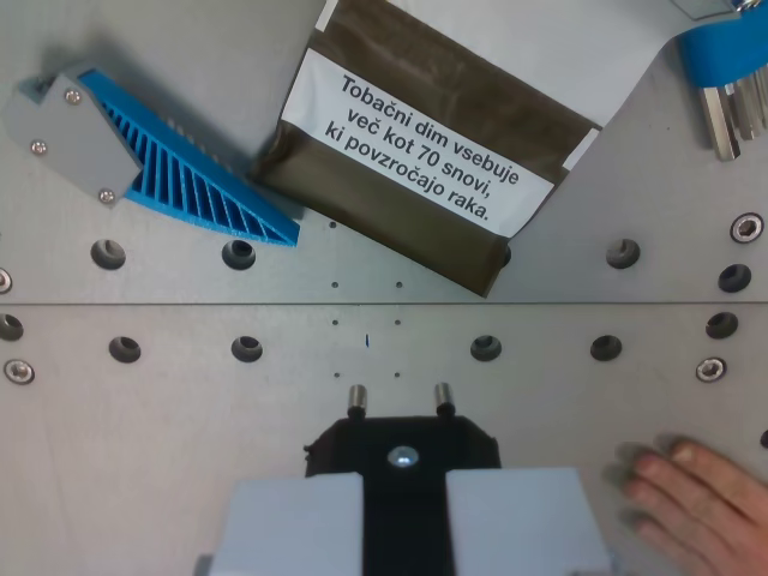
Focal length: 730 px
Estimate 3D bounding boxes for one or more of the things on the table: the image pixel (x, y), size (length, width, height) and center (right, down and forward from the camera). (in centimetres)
- blue ribbed plastic finger: [177, 180], [11.9, 3.5, 3.4], [-9.8, -5.5, 36.3] cm

